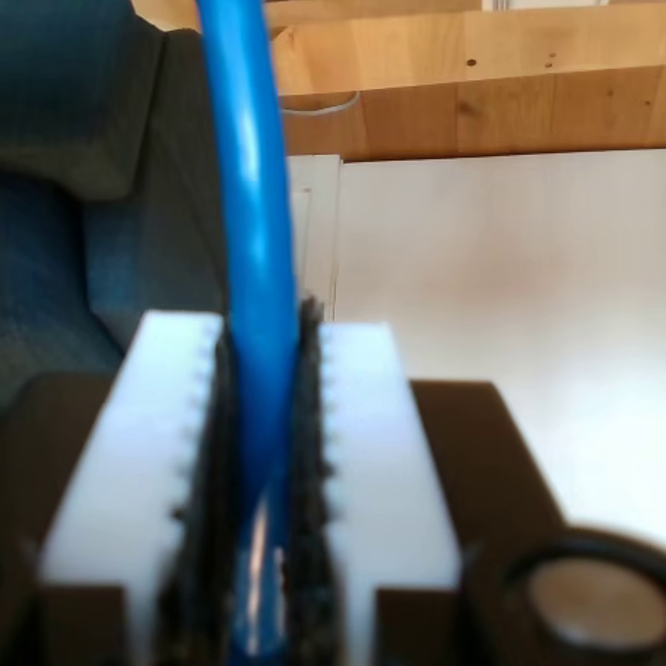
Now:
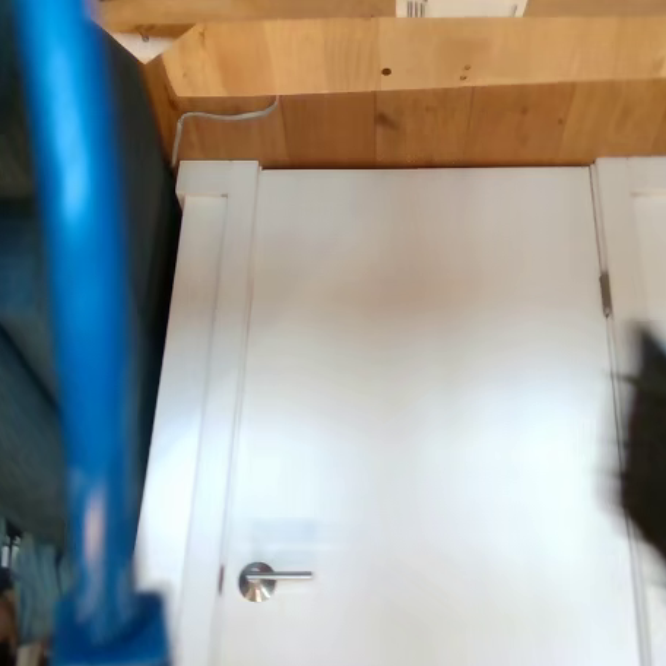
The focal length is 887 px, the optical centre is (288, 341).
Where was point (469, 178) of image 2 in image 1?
[554, 164]
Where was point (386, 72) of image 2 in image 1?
[471, 63]
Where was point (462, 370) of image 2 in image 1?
[550, 358]
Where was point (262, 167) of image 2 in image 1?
[343, 160]
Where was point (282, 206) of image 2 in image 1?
[364, 199]
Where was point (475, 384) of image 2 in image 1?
[564, 372]
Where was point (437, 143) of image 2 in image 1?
[520, 130]
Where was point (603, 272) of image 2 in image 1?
out of view
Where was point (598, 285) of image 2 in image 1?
out of view
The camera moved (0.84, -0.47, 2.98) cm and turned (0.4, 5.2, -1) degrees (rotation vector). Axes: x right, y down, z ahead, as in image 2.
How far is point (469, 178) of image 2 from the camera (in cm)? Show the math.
Same point in image 1: (554, 164)
Lens distortion: small
Corrected for the turn = (554, 164) rotated by (-0.4, -5.2, 1) degrees = (471, 178)
Shift in x = 471 - 469 = 2 px, too small to triangulate
Estimated depth: about 210.8 cm
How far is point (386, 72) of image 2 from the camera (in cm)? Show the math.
Same point in image 1: (471, 63)
Lens distortion: small
Corrected for the turn = (471, 63) rotated by (-0.4, -5.2, 1) degrees = (393, 76)
Shift in x = 393 - 386 = 7 px, too small to triangulate
Estimated depth: about 73.2 cm
